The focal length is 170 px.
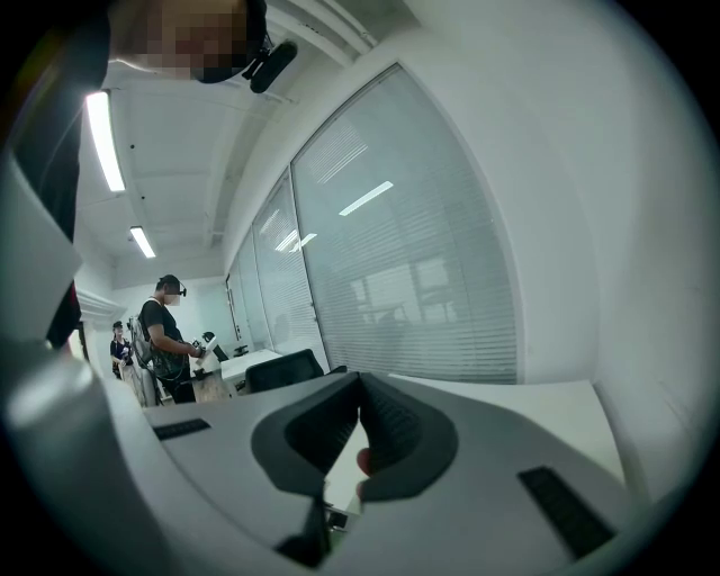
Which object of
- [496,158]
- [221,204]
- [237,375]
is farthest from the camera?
[221,204]

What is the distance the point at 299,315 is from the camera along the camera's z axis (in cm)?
125.9

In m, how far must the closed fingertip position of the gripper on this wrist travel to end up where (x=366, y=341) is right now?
0.802

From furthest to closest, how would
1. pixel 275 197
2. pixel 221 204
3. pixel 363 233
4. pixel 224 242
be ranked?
pixel 224 242
pixel 221 204
pixel 275 197
pixel 363 233

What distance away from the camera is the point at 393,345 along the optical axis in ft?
2.540

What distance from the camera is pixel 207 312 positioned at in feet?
10.513

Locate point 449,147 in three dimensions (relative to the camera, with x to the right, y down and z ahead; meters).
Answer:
(0.334, -0.537, 0.503)

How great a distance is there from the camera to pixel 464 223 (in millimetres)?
528

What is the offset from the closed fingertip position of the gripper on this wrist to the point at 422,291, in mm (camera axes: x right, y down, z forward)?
(247, -34, 553)

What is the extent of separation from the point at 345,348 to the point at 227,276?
3731mm

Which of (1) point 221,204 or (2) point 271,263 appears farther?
(1) point 221,204

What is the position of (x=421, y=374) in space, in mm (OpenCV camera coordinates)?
(262, 388, 689)

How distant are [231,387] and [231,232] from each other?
2.816m

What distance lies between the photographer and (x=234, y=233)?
2451 millimetres

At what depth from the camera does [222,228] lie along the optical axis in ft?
10.277

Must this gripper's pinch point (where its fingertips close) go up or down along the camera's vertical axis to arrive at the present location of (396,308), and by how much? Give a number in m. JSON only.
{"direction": "down", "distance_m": 0.043}

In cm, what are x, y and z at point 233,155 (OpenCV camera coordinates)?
(-182.7, -186.1, 169.3)

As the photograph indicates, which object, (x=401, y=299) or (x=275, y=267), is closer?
(x=401, y=299)

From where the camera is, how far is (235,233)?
2379 mm

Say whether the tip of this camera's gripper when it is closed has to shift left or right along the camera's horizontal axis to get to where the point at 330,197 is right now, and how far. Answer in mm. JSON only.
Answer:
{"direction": "left", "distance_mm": 184}

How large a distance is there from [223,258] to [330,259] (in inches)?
162.23

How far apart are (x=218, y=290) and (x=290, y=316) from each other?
3613 millimetres

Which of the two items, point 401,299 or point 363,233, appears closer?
point 401,299

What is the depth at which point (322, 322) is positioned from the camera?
1092 millimetres

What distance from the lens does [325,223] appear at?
38.11 inches

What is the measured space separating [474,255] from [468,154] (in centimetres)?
37.5

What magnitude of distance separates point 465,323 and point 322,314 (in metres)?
0.825
